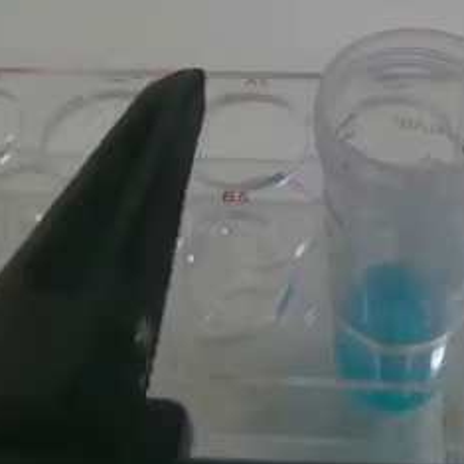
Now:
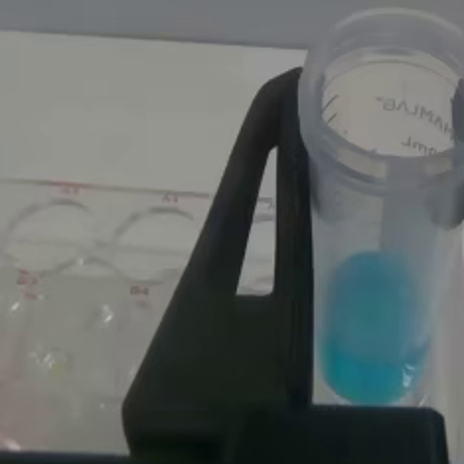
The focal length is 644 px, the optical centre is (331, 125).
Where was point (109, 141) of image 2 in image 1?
[68, 44]
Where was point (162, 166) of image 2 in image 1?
[131, 69]
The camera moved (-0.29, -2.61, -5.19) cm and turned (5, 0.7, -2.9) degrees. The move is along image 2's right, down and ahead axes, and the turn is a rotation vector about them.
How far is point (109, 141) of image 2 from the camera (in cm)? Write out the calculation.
Match in image 1: (68, 44)
Lens distortion: small
Without the rotation = (68, 44) rotated by (-5, -0.7, 2.9) degrees = (64, 87)
Disparity in y = 87 − 141 = -54 px
Pixels from centre = 87 − 125 = -38 px
Depth = (focal length × move down − pixels from centre × move ahead) ÷ disparity = (644 × (-2.61) − (-38) × (-5.19)) ÷ (-54) = (-1680.84 − 197.22) ÷ (-54) = -1878.06 ÷ (-54) = 34.8 cm
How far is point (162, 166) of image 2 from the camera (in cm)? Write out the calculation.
Match in image 1: (131, 69)
Lens distortion: small
Without the rotation = (131, 69) rotated by (-5, -0.7, 2.9) degrees = (125, 115)
Disparity in y = 115 − 166 = -51 px
Pixels from centre = 115 − 125 = -10 px
Depth = (focal length × move down − pixels from centre × move ahead) ÷ disparity = (644 × (-2.61) − (-10) × (-5.19)) ÷ (-51) = (-1680.84 − 51.9) ÷ (-51) = -1732.74 ÷ (-51) = 34.0 cm
